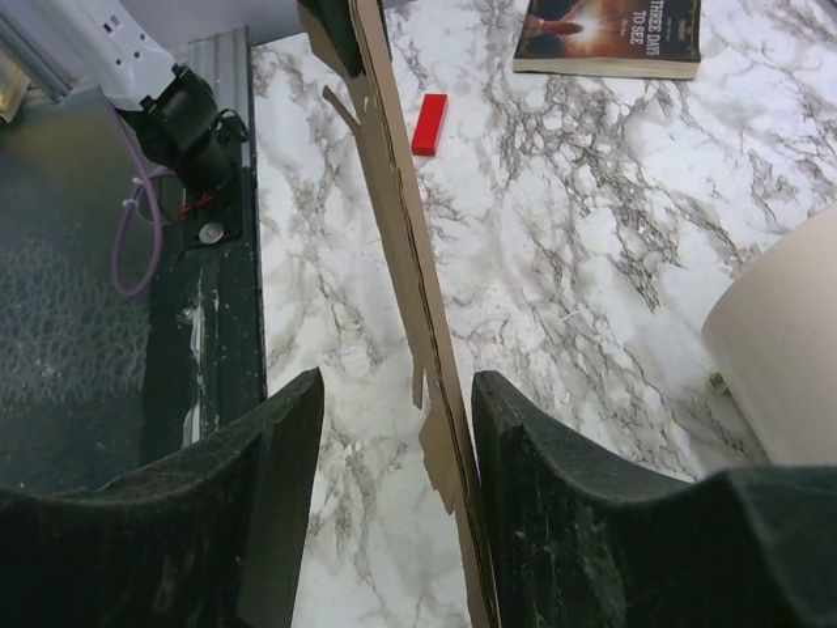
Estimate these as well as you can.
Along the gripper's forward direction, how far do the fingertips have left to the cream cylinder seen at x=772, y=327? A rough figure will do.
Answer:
It's 4 inches.
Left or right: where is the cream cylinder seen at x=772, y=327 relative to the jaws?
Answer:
Right, no doubt.
